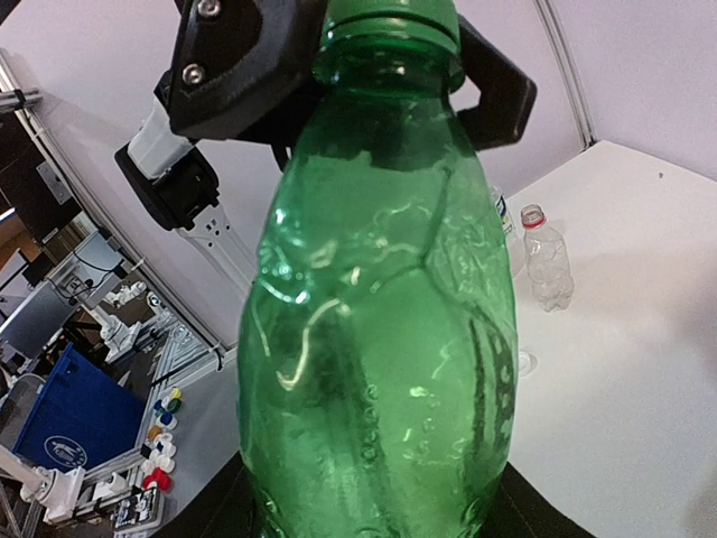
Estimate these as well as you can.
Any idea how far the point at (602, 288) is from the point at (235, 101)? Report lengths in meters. About 0.536 m.
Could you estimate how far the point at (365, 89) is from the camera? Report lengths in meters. About 0.059 m.
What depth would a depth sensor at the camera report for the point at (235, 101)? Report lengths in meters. About 0.077 m.
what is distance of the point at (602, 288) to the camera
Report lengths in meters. About 0.462 m.
